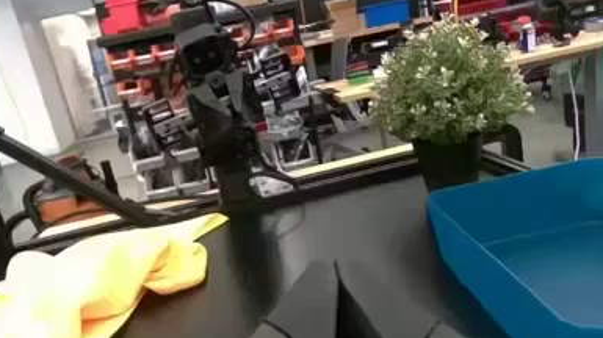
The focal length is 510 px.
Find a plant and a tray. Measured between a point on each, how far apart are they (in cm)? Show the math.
Plant: at (450, 86), depth ~ 55.1 cm
Tray: at (594, 276), depth ~ 42.1 cm
Difference in the image plane ~ 20.1 cm
Depth difference = 55.1 - 42.1 = 13.0 cm
Straight-line distance = sqrt(difference in the image plane**2 + depth difference**2) = sqrt(20.1**2 + 13.0**2) = 23.9 cm
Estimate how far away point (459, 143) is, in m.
0.604
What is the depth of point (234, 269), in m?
0.579
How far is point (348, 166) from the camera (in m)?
0.823
